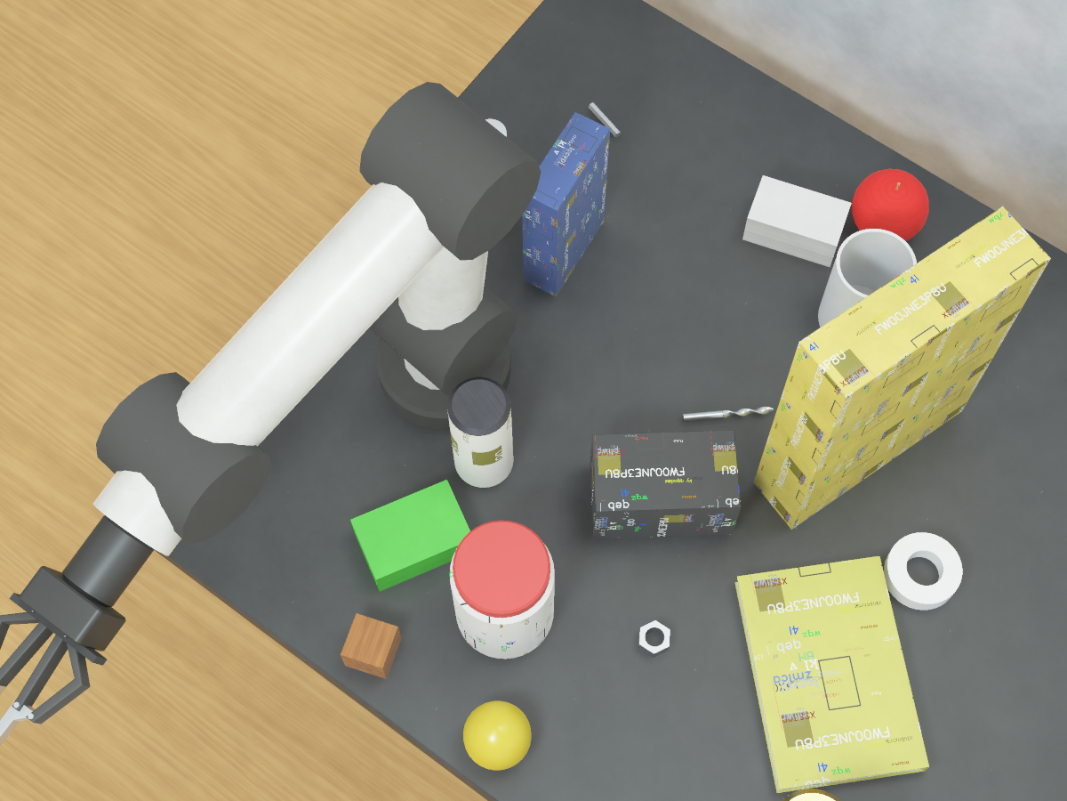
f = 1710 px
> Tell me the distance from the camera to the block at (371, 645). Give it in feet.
4.7 feet.
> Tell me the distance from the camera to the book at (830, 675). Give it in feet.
4.8 feet.
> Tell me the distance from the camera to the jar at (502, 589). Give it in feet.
4.5 feet.
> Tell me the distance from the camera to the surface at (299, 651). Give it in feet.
4.9 feet.
